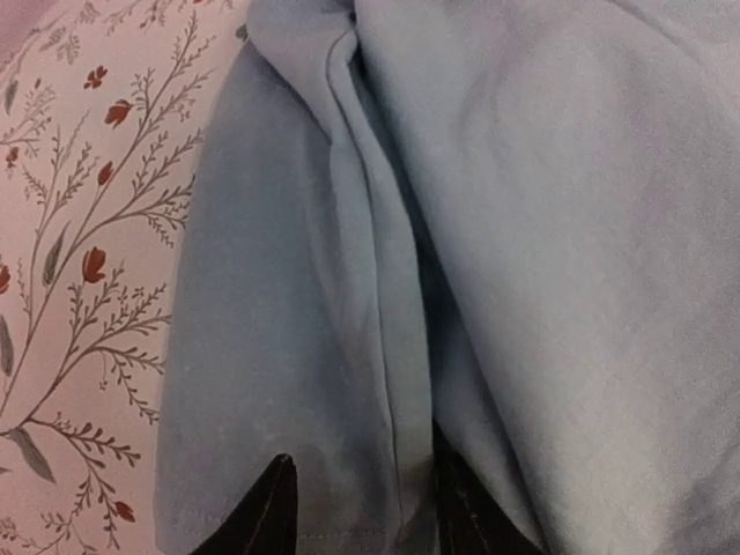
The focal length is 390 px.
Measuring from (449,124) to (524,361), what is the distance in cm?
6.3

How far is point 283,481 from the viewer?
82 millimetres

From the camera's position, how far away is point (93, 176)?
0.15 meters

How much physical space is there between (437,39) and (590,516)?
0.14 meters

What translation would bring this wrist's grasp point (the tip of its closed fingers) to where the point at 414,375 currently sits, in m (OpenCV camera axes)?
(0.012, -0.025, 0.005)

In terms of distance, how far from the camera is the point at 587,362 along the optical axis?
7.8 cm

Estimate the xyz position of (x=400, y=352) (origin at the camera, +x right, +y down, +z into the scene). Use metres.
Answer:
(0.009, 0.021, 0.100)

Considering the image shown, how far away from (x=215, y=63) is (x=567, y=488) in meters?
0.20

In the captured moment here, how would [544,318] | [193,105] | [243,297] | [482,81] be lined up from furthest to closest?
[193,105] > [243,297] > [482,81] > [544,318]

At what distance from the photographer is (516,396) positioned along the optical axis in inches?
3.19

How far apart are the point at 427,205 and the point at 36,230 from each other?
182mm

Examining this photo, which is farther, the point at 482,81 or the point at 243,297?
the point at 243,297

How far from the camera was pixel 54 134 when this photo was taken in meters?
0.15

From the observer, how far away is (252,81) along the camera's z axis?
0.14 meters

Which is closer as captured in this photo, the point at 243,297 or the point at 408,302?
the point at 408,302

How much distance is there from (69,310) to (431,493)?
15.6 centimetres

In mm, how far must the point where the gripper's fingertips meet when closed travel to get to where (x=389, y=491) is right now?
13

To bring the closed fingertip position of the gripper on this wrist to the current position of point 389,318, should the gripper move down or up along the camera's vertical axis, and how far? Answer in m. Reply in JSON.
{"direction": "up", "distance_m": 0.040}

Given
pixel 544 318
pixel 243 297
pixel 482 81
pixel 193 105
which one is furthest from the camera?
pixel 193 105

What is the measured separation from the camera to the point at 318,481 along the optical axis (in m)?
0.11

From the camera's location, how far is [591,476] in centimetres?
7.2

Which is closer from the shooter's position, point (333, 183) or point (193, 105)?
point (333, 183)

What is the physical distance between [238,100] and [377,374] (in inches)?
4.61

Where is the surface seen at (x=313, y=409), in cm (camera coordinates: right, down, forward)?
(-1.6, 4.1, 11.2)

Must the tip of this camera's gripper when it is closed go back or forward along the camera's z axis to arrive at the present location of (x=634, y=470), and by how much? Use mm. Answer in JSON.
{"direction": "back", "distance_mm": 23}

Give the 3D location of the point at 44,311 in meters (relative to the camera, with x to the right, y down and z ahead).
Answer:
(-0.145, 0.018, 0.136)

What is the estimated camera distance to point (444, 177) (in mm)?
94
